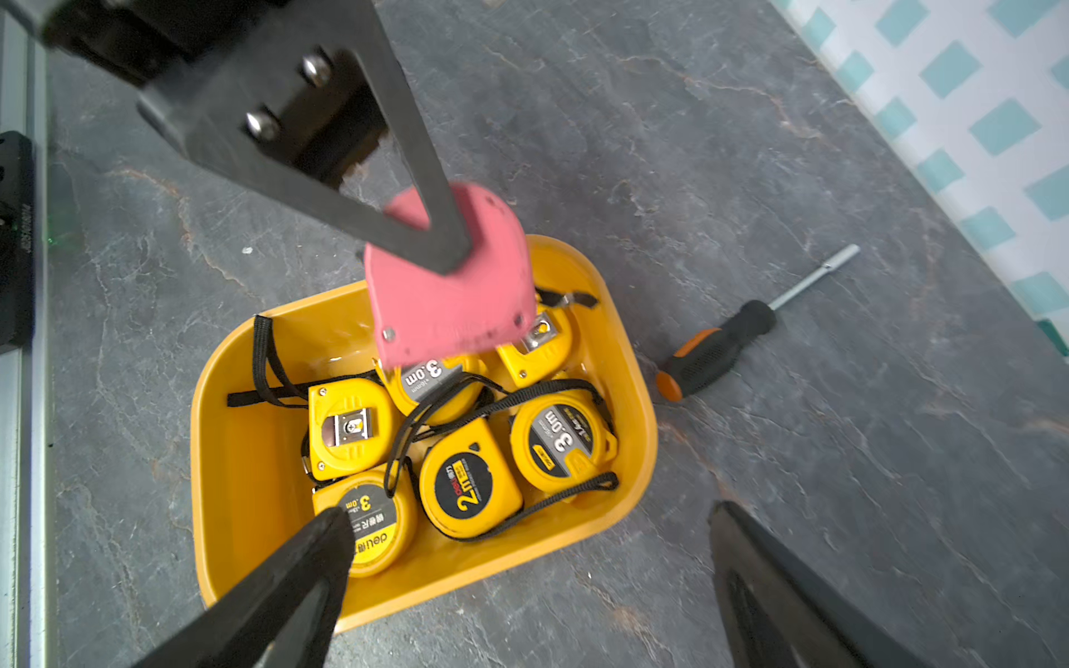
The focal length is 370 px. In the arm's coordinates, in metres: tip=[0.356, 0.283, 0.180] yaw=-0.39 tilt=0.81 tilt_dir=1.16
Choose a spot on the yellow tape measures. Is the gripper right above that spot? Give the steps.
Yellow tape measures: pixel (468, 486)
Where the gripper would land: (524, 496)
Error right in the picture ≈ -0.035 m
Error up in the picture ≈ 0.005 m
Picture right, in the arm's axes = (cos(yaw), sin(yaw)) = (cos(-0.39), sin(-0.39)) = (0.925, -0.380)
Picture up, in the arm's axes = (-sin(yaw), cos(yaw)) = (0.380, 0.925)
Move = error right × picture right + error up × picture up = -0.035 × (0.925, -0.380) + 0.005 × (0.380, 0.925) = (-0.030, 0.018) m
New position = tip + move = (0.356, 0.283) + (-0.030, 0.018) = (0.326, 0.301) m
Length of the move = √((-0.030)² + 0.018²) = 0.035 m
Lined up (within 0.02 m)? 0.035 ≥ 0.02, so no
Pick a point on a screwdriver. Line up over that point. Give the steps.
Screwdriver: pixel (711, 347)
Where the gripper would land: (524, 496)
Error right in the picture ≈ 0.125 m
Error up in the picture ≈ 0.088 m
Picture right, in the arm's axes = (cos(yaw), sin(yaw)) = (cos(-0.39), sin(-0.39)) = (0.925, -0.380)
Picture up, in the arm's axes = (-sin(yaw), cos(yaw)) = (0.380, 0.925)
Move = error right × picture right + error up × picture up = 0.125 × (0.925, -0.380) + 0.088 × (0.380, 0.925) = (0.149, 0.034) m
New position = tip + move = (0.356, 0.283) + (0.149, 0.034) = (0.505, 0.317) m
Length of the move = √(0.149² + 0.034²) = 0.153 m
Lined up already (within 0.02 m)? 0.153 ≥ 0.02, so no
